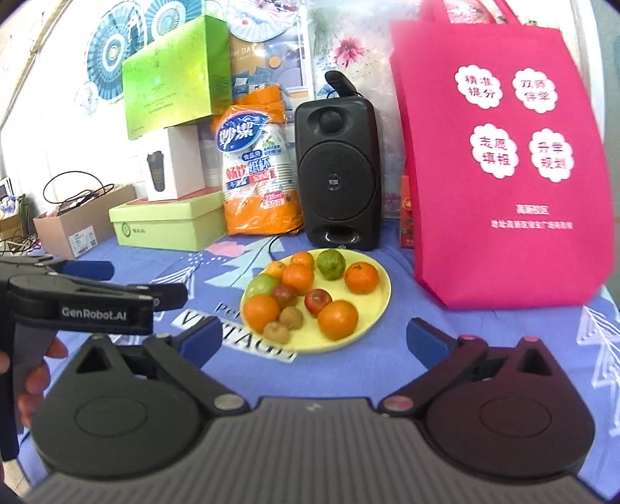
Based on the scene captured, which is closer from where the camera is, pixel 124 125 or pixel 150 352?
pixel 150 352

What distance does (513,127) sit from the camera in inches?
11.70

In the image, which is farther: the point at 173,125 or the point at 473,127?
the point at 173,125

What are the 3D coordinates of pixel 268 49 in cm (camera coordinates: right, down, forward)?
(-9.2, -40.6, 47.8)

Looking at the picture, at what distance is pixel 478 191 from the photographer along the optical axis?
12.03 inches

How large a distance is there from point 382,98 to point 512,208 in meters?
0.312

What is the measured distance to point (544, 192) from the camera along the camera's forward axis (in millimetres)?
285

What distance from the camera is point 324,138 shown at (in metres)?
0.414

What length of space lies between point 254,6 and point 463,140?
0.496 metres

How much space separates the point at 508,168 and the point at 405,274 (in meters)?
0.207

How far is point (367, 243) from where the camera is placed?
46.1cm

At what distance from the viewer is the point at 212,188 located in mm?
620

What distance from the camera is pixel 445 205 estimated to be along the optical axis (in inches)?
12.26

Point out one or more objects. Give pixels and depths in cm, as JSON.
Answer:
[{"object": "yellow plate", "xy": [382, 300], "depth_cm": 34.6}, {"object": "crowded orange", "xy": [338, 319], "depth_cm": 29.7}]

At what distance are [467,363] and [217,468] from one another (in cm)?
6.8

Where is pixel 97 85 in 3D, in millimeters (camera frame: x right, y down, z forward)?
(-695, -528, 615)

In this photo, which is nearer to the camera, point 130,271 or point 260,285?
point 260,285

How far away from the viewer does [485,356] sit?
7.3 cm
